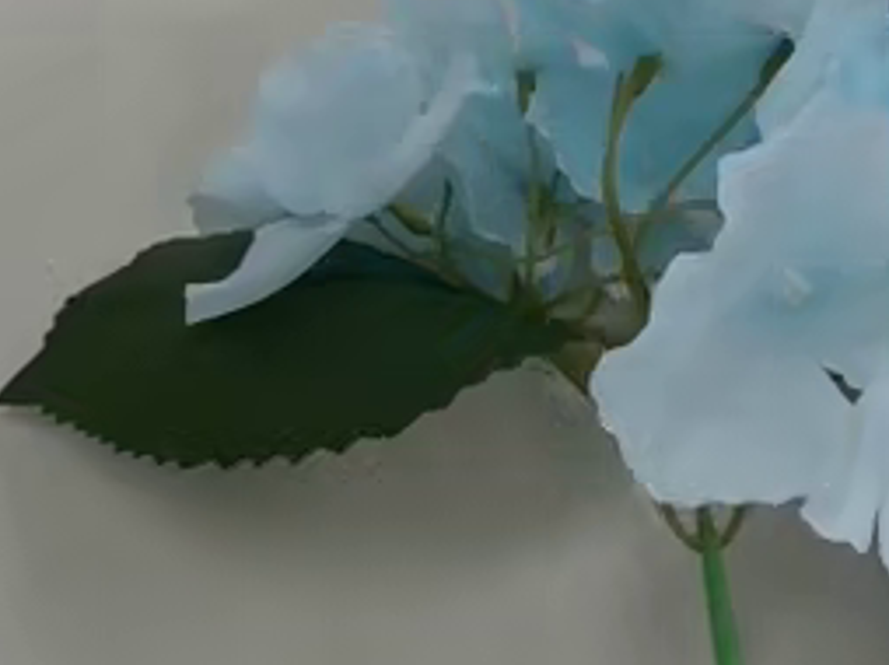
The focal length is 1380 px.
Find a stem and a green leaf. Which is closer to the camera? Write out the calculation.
Stem: pixel (719, 596), depth ≈ 26.8 cm
Green leaf: pixel (355, 341), depth ≈ 22.1 cm
Compare the depths: 22.1 < 26.8
Closer to the camera: green leaf
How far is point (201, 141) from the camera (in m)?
0.276
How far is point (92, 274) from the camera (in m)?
0.257
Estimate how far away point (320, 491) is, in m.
0.254
